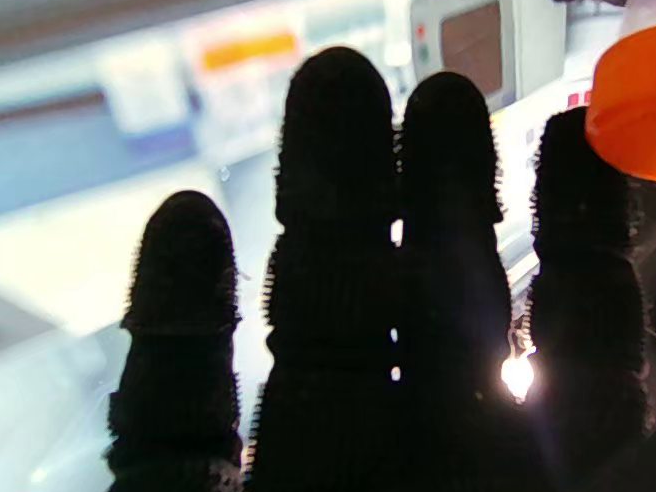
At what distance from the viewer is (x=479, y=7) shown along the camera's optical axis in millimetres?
879

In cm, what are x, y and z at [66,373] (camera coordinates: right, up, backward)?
(-28.4, -14.0, -67.8)

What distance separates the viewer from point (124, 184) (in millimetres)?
635

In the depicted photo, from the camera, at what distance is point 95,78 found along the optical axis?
0.581m

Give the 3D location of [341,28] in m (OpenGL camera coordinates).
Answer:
(0.020, 0.287, -0.717)

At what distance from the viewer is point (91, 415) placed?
0.715m

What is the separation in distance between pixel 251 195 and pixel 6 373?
0.317 metres

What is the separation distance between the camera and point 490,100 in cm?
99.2

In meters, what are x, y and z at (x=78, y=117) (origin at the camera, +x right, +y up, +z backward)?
(-0.241, 0.129, -0.587)

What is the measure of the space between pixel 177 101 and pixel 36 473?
1.496ft

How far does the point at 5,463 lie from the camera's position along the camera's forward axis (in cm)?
68.1

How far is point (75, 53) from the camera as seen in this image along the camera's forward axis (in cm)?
56.3

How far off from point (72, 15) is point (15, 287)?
0.903 feet

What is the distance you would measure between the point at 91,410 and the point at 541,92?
38.15 inches

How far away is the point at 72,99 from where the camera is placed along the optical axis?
57.8 centimetres

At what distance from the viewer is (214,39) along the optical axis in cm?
62.6

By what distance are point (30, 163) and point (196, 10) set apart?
22.5 centimetres

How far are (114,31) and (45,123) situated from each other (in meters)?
0.111
